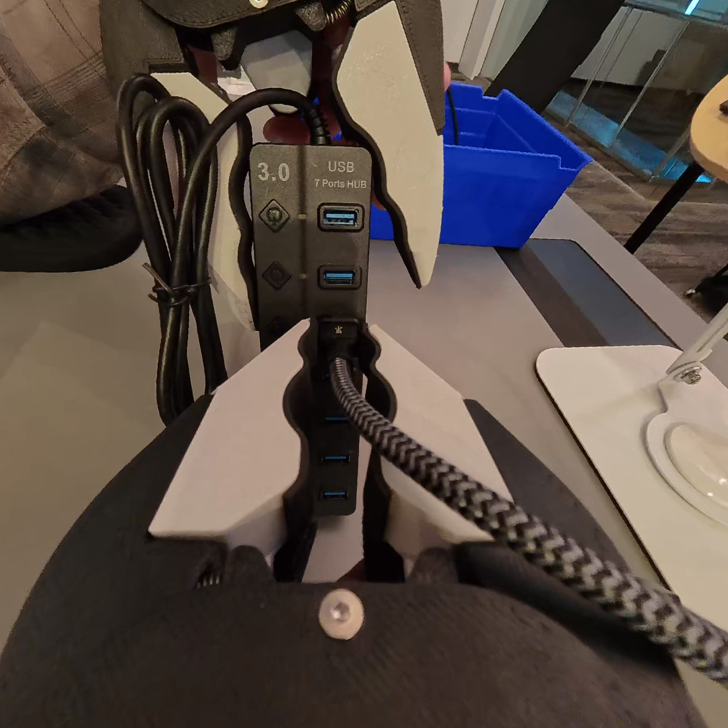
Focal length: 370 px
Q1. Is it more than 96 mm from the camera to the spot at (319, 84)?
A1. Yes.

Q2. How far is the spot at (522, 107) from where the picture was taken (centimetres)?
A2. Looks like 44.4 cm.

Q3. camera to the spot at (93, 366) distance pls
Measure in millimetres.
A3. The spot at (93, 366) sits about 236 mm away.

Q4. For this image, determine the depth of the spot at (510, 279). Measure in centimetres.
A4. Somewhere near 39.1 cm.

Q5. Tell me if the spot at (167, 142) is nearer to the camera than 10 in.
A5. Yes.

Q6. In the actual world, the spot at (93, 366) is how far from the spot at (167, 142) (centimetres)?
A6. Close to 18.1 cm.

